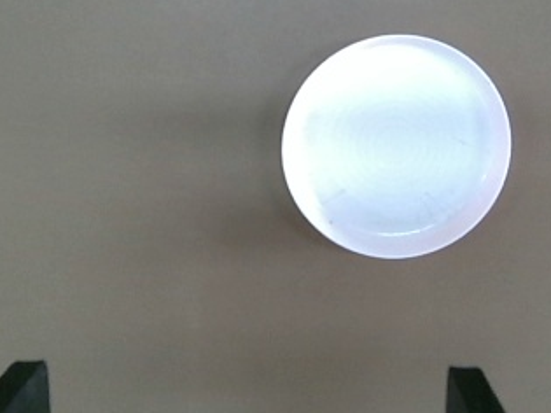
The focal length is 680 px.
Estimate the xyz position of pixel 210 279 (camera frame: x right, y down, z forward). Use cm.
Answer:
(-5.6, 6.2, 60.2)

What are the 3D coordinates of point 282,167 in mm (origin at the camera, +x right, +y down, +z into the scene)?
(6, -34, 569)

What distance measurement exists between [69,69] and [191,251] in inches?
7.25

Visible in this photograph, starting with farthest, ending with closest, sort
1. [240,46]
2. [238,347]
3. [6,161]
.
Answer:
[238,347], [6,161], [240,46]

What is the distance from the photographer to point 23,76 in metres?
0.557

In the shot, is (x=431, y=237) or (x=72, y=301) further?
(x=72, y=301)

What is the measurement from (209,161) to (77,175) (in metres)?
0.112

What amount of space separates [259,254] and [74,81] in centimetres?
21.3

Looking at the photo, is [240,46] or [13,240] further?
[13,240]

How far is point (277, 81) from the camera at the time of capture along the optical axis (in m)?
0.549

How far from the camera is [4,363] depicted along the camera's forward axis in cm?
63.3

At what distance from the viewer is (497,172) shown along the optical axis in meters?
0.551

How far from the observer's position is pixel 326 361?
0.620m

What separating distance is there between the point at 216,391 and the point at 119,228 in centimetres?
17.2

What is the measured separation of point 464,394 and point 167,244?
1.558ft

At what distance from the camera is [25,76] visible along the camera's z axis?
0.557 meters

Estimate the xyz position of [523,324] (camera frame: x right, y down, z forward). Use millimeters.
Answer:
(219, 103, 603)

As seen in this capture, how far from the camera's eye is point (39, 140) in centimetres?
57.2

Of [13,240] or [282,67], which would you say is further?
[13,240]

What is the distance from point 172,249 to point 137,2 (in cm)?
21.0

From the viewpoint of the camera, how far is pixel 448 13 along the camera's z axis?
52.8 cm

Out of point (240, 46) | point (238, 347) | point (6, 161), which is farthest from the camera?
point (238, 347)

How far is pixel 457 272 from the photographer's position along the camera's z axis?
1.941ft
